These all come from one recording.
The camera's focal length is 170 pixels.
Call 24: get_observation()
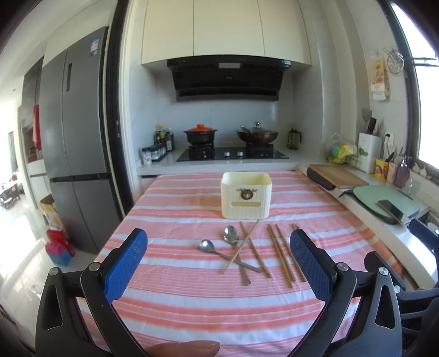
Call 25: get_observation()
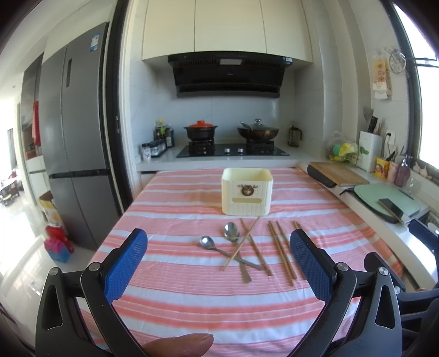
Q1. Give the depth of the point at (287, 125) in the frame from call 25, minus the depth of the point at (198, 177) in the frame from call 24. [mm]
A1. 517 mm

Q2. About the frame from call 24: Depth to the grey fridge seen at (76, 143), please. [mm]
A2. 843 mm

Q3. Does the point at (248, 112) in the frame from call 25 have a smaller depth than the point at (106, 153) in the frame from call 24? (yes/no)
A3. no

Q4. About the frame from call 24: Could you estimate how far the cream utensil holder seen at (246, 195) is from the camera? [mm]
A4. 518 mm

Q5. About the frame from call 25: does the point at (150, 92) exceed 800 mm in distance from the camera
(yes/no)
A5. yes

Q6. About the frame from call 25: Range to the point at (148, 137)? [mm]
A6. 1193 mm

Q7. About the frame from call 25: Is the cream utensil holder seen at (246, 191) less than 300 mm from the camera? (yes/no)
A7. no

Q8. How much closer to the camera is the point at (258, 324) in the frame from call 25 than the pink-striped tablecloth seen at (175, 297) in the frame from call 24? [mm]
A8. 69 mm

